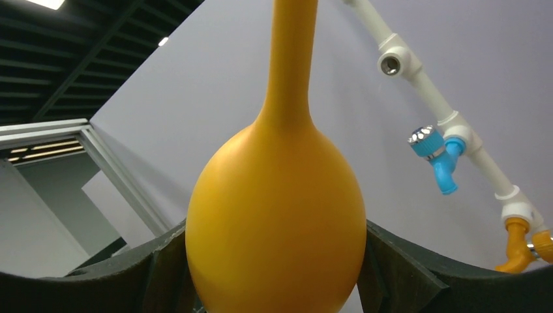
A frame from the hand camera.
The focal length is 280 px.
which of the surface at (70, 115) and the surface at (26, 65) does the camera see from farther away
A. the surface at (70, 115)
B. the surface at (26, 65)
A
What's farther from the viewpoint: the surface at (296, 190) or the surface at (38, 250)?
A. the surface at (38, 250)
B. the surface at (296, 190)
A
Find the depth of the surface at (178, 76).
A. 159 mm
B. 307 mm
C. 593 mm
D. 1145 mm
C
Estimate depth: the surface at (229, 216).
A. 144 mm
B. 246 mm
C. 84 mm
C
